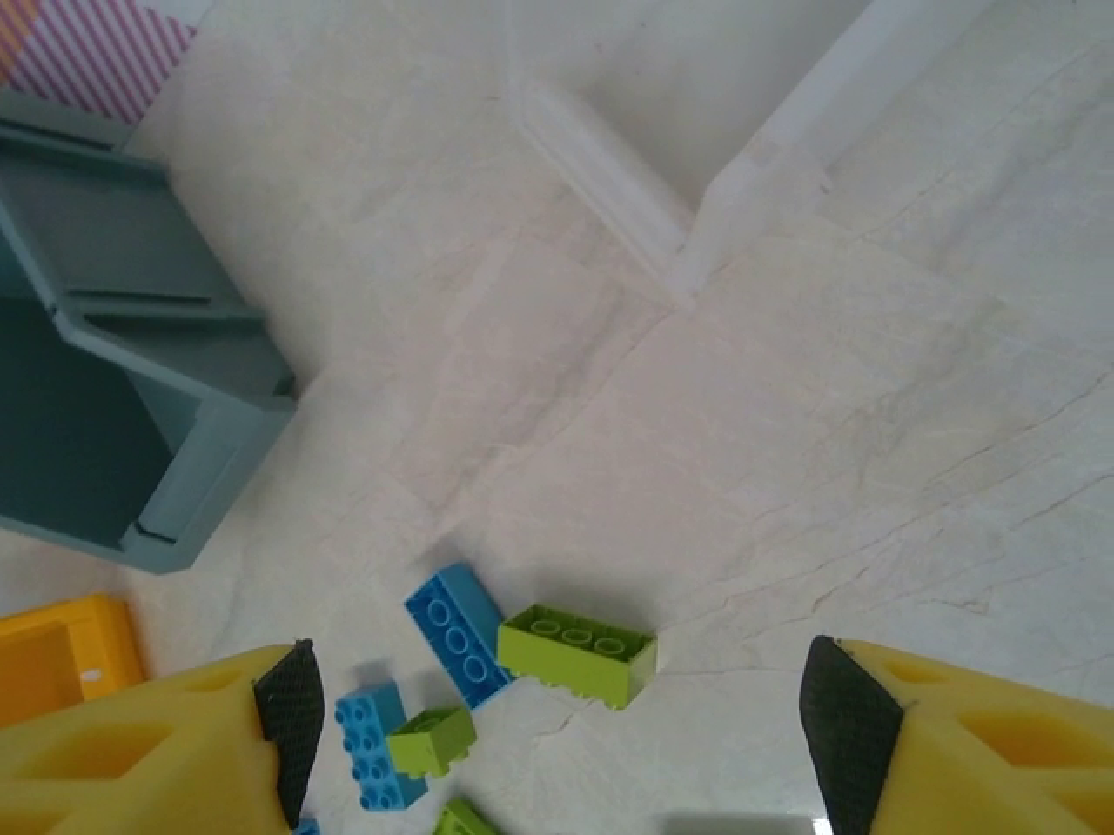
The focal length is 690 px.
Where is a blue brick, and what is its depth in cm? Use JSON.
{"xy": [458, 632], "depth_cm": 33.3}
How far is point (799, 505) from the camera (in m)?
0.265
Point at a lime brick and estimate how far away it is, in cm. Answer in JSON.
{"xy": [578, 653], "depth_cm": 28.4}
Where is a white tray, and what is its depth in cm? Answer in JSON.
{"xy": [784, 148], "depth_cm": 18.5}
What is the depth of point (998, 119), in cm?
22.2
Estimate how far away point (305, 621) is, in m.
0.420
